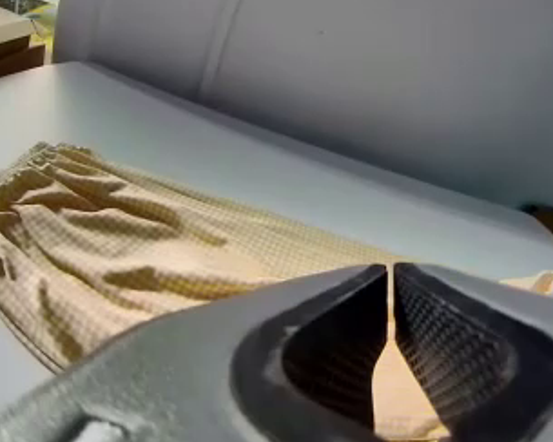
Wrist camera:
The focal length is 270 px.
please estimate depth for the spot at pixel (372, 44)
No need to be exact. Approximately 45 cm
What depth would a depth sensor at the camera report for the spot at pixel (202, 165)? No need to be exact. Approximately 39 cm
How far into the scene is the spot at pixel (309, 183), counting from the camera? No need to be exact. Approximately 42 cm
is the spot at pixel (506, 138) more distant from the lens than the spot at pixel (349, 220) Yes
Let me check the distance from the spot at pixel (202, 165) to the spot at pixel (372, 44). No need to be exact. Approximately 40 cm
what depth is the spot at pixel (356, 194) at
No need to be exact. Approximately 43 cm
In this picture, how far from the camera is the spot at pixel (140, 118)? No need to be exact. Approximately 43 cm
